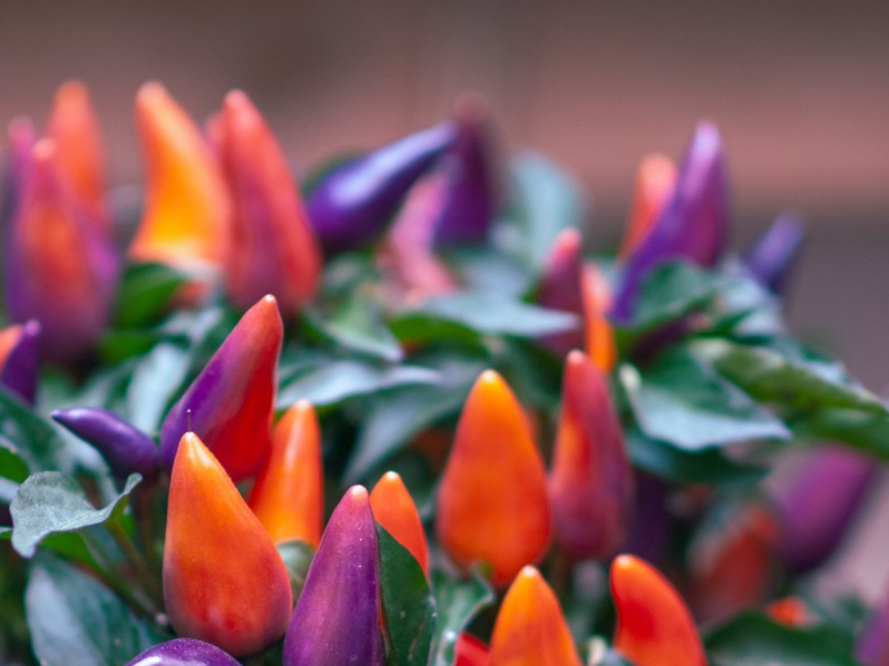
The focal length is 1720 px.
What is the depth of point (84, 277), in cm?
25.2
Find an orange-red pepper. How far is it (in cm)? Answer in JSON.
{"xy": [495, 486], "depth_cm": 22.4}
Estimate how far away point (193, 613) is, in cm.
20.3
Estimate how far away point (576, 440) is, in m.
0.231
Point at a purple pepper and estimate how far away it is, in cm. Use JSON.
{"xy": [338, 614], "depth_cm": 19.4}
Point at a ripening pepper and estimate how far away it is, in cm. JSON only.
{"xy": [54, 251], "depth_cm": 24.9}
